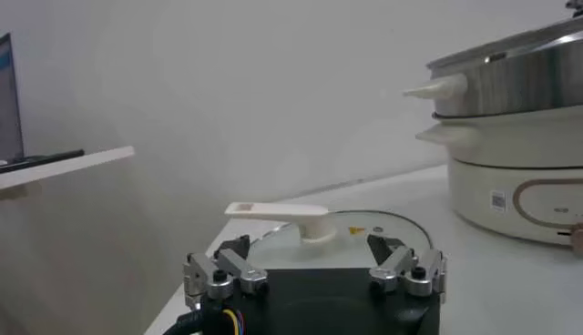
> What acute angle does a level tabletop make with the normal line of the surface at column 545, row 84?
roughly 1°
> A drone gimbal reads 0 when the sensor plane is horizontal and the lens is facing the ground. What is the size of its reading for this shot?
roughly 80°
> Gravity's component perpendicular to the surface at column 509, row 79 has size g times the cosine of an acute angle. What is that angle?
roughly 90°
